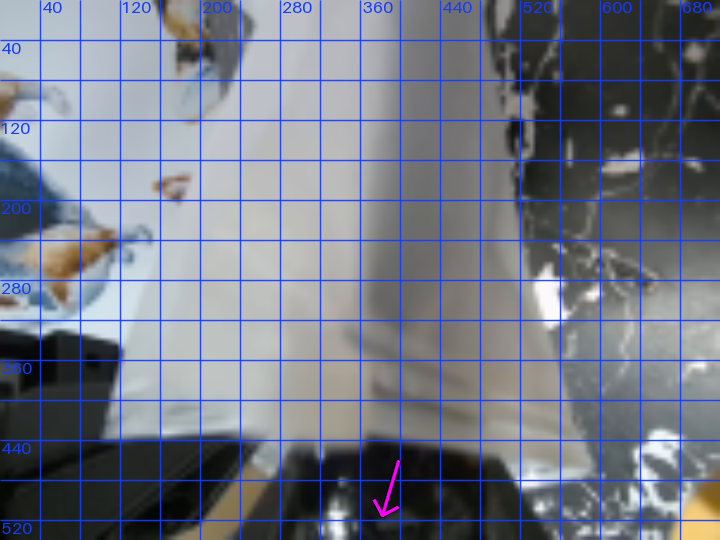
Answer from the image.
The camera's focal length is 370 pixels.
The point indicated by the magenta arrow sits 2.9 inches from the camera.
